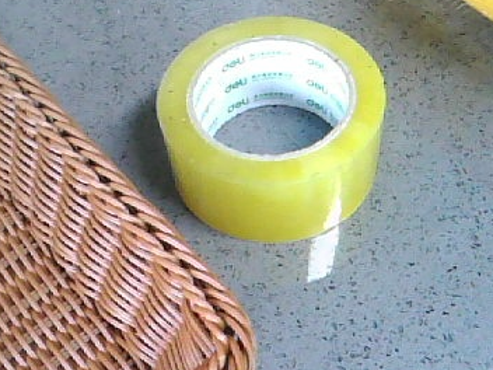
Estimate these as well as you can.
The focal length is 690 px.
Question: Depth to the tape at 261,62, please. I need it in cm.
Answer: about 36.9 cm

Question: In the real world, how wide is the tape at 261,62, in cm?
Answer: about 10.6 cm

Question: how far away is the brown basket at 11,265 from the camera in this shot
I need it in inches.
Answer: about 12.8 in

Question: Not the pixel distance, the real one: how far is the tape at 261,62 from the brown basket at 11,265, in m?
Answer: about 0.164 m

